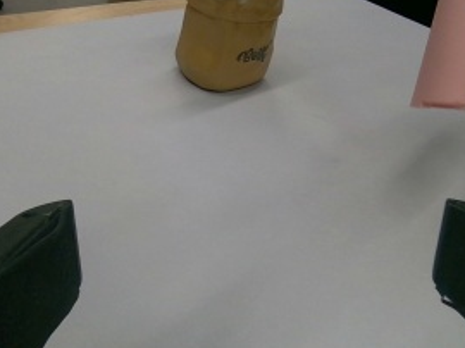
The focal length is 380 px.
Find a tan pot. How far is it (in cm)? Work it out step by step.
Position in the image: (228, 38)
Endpoints: (182, 25), (273, 43)
Span in pixels = √((273 - 182)² + (43 - 25)²) = 93 px
Physical span ≈ 7.7 cm
Distance from the camera = focal length × physical span / span in pixels = 380 × 7.7 / 93 = 31.5 cm
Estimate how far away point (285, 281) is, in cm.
19.1
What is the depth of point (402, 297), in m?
0.194
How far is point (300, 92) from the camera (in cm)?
34.2
